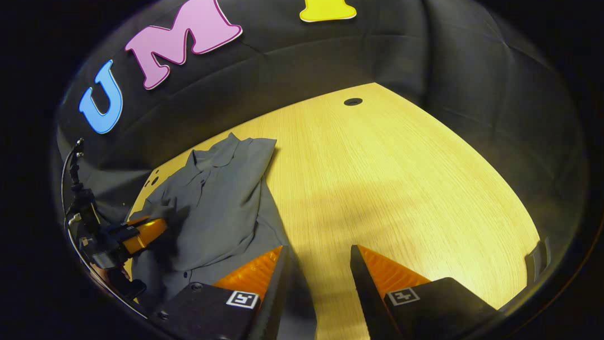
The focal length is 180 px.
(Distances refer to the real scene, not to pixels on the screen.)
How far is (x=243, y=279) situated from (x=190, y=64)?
58.0cm

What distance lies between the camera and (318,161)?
0.33 meters

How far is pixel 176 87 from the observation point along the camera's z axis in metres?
0.41

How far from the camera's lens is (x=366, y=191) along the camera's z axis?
244 mm

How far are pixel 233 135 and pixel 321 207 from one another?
0.40 metres

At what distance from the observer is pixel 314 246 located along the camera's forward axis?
20.9 centimetres

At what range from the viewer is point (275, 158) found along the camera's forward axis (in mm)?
388

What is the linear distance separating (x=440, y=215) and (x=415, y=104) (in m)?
0.58

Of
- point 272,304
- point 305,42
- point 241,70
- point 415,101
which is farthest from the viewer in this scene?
point 415,101

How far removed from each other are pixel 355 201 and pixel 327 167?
95 millimetres

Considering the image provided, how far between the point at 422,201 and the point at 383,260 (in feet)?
0.46

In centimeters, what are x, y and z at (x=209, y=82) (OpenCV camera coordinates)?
(-28.8, -30.1, 43.8)

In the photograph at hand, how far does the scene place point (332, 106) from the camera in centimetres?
48.8

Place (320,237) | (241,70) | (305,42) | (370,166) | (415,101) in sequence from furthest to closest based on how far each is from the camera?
(415,101)
(241,70)
(305,42)
(370,166)
(320,237)

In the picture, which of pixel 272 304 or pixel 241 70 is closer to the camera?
pixel 272 304

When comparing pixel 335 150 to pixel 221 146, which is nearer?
pixel 335 150

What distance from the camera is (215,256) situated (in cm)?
22.1

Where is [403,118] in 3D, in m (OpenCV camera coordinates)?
(0.224, -0.132, 0.341)

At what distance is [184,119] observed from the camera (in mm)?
525

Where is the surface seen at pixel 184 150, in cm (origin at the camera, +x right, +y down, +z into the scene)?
(-51.2, -9.6, 65.7)

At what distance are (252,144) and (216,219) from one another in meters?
0.22

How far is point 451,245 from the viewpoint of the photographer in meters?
0.14
